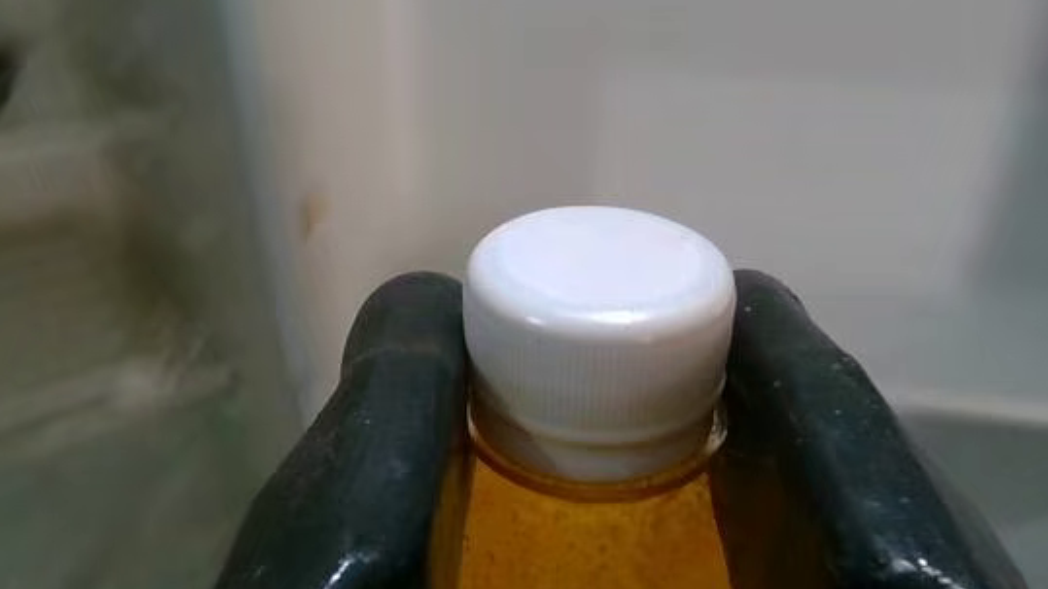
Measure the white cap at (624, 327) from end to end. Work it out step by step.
Real size ≈ 2.6 cm
Edge pixels: (465, 327), (732, 327)
Size in pixels = 732 - 465 = 267 px
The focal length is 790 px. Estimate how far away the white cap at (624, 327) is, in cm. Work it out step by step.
Distance from the camera = focal length * real size / size in pixels = 790 * 2.6 / 267 = 7.7 cm
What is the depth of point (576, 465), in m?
0.08
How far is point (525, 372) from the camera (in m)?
0.07
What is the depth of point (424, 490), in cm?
6.1
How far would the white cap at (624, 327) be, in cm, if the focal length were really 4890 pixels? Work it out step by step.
Distance from the camera = focal length * real size / size in pixels = 4890 * 2.6 / 267 = 47.6 cm
